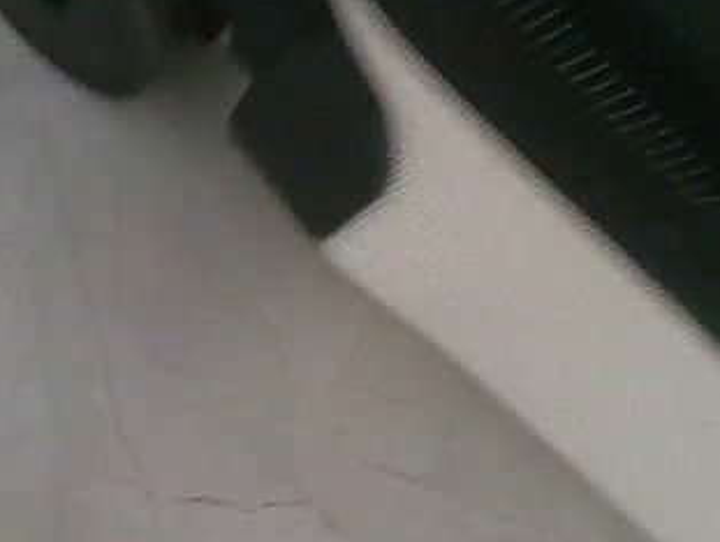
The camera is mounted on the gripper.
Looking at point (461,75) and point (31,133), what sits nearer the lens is point (461,75).
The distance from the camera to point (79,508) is 17.8 centimetres.
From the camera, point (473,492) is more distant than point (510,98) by 9.5 centimetres.
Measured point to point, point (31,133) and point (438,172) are 10.4 centimetres apart.
